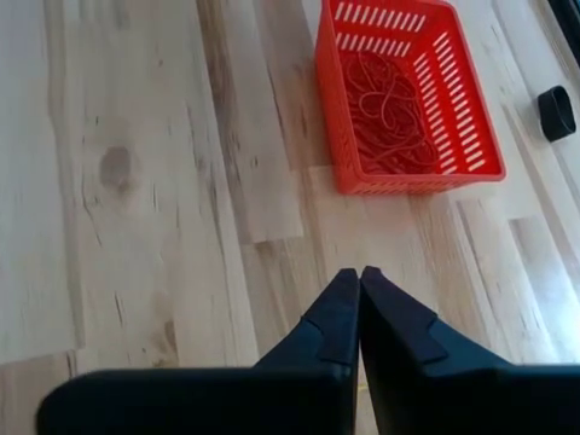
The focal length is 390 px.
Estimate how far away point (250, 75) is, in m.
0.291
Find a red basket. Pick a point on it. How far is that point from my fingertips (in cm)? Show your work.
Where the fingertips would meet: at (364, 285), depth: about 10.9 cm
Red basket: at (407, 30), depth: about 31.6 cm
Forward = object depth - fingertip depth = 31.6 - 10.9 = 20.7 cm
Right of the fingertips: about 5.6 cm
Down from the fingertips: about -17.0 cm
Distance = sqrt(forward^2 + right^2 + down^2) = sqrt(20.7^2 + 5.6^2 + (-17.0)^2) = 27.4 cm
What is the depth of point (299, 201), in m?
0.271
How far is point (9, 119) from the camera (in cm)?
22.6
